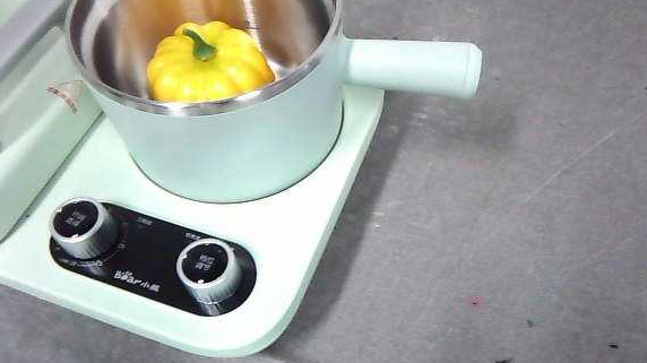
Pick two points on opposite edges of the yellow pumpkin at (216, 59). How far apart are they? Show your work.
Physical span ~ 7.4 cm
Edge pixels: (146, 67), (263, 54)
Span in pixels = sqrt((263 - 146)**2 + (67 - 54)**2) = 118 px
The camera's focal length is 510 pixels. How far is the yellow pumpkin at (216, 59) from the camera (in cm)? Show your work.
Distance from the camera = focal length * physical span / span in pixels = 510 * 7.4 / 118 = 32.0 cm
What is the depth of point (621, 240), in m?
0.373
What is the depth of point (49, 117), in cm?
33.1
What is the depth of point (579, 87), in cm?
44.7
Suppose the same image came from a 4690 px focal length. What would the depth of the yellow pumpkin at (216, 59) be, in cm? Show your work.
Distance from the camera = focal length * physical span / span in pixels = 4690 * 7.4 / 118 = 294.1 cm
